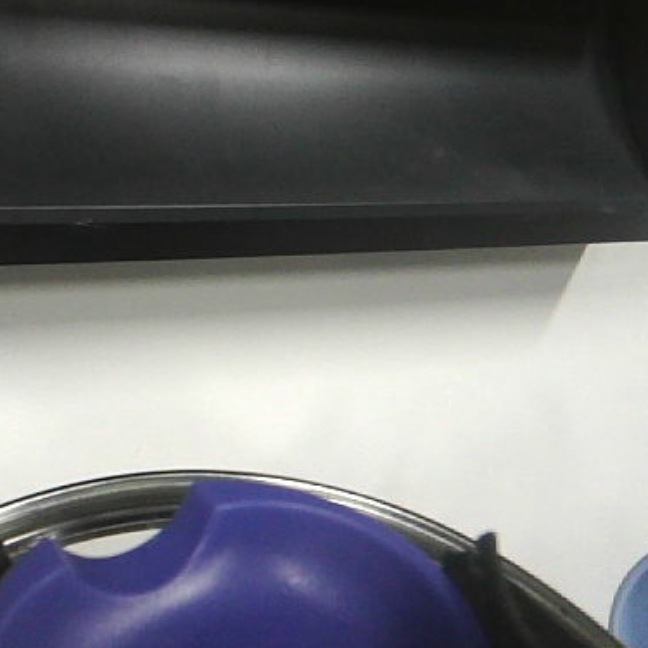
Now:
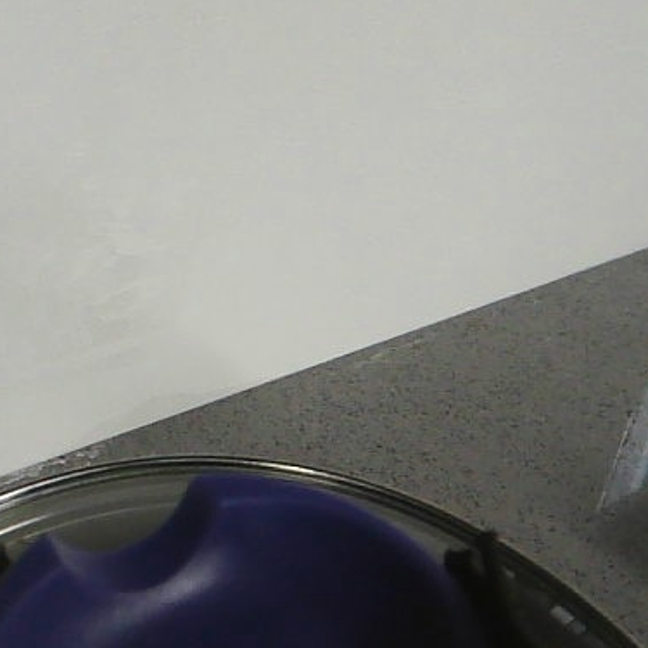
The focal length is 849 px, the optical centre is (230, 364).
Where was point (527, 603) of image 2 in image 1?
on the gripper
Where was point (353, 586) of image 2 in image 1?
moved
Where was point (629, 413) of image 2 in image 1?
out of view
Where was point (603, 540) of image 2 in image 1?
out of view
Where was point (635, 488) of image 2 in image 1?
out of view
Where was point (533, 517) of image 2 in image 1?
out of view
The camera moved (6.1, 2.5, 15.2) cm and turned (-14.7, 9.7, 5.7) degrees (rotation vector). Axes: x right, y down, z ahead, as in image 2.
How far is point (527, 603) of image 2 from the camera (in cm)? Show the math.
In image 1: it moves with the camera, so can't triangulate
Depth ≈ 10.5 cm
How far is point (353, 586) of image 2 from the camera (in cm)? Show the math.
In image 1: it moved, so can't triangulate
Depth ≈ 11.0 cm
